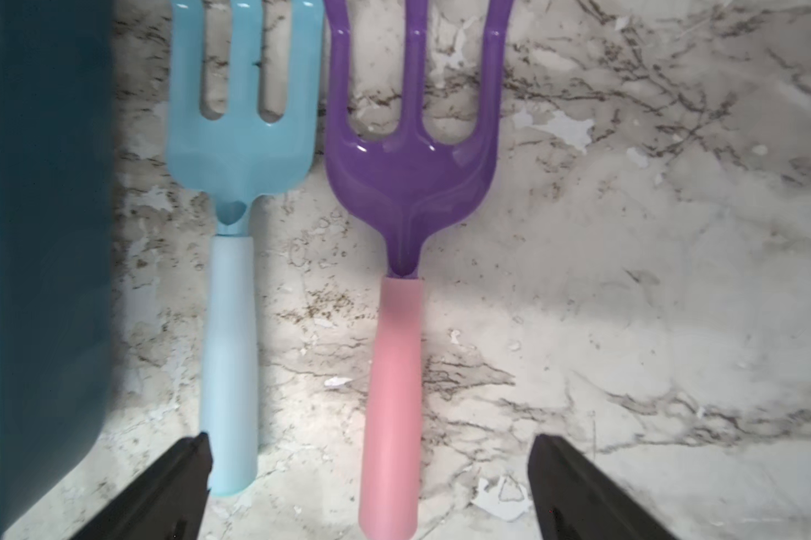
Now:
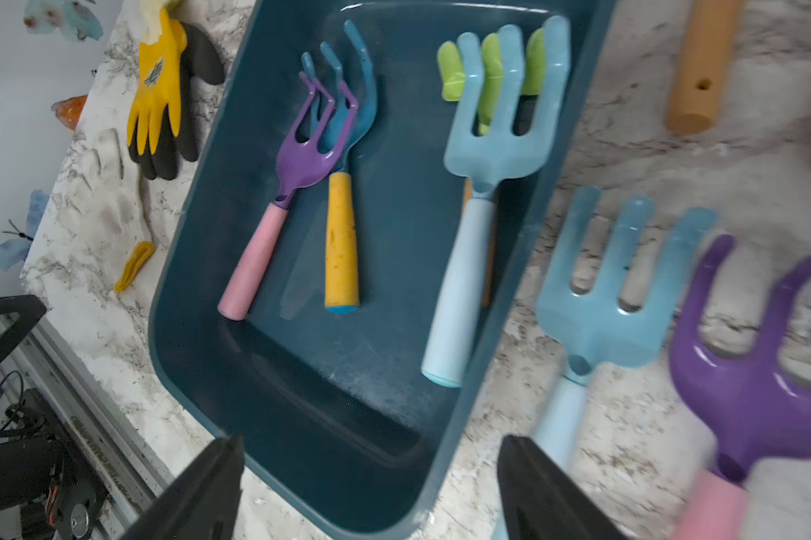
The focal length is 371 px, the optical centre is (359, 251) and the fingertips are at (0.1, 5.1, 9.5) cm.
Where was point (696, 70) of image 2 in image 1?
out of view
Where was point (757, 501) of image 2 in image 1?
[437, 285]
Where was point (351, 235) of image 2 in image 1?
out of view
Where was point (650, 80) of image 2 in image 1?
out of view
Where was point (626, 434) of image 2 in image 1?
[314, 274]
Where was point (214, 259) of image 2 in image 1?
out of view
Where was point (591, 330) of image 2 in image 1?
[241, 162]
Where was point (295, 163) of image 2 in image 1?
out of view
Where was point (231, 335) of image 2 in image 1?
out of view
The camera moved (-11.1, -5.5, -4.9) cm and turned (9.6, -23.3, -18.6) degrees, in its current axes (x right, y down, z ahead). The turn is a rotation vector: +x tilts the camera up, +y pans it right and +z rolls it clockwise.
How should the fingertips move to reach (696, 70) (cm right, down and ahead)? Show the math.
Match in image 1: out of view, so can't triangulate
Depth by eye ≈ 19.5 cm
Right of the camera ≈ 17.8 cm
Down from the camera ≈ -9.0 cm
Offset = (right, down, depth) - fingertips = (17.8, -9.0, 19.5) - (0.1, 5.1, 9.5) = (17.7, -14.1, 10.0) cm
Between the fingers? no
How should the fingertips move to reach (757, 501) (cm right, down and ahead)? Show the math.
Match in image 1: (437, 285)
Lens distortion: small
Corrected for the turn = (437, 285) rotated by (-9.6, 23.3, 18.6) degrees = (593, 419)
Parallax in x = 593 - 757 = -164 px
Pixels from centre = 593 - 359 = 234 px
Depth = (focal length × move right - pixels from centre × move ahead) / parallax = (371 × (-11.1) - 234 × (-4.9)) / (-164) = (-4118.1 - (-1146.6)) / (-164) = -2971.5 / (-164) = 18.1 cm
Right of the camera ≈ 19.5 cm
Down from the camera ≈ 11.5 cm
Offset = (right, down, depth) - fingertips = (19.5, 11.5, 18.1) - (0.1, 5.1, 9.5) = (19.4, 6.4, 8.6) cm
Between the fingers? no
